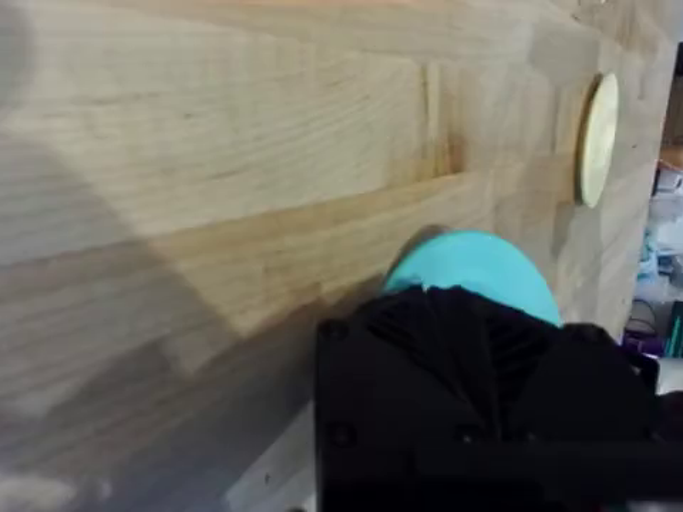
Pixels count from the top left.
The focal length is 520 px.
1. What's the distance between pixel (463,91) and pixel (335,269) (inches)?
About 4.5 inches.
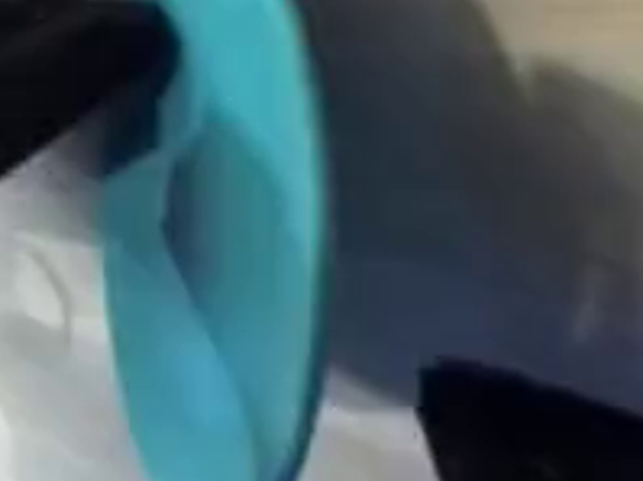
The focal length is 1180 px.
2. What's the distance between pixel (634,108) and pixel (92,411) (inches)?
About 8.3 inches.
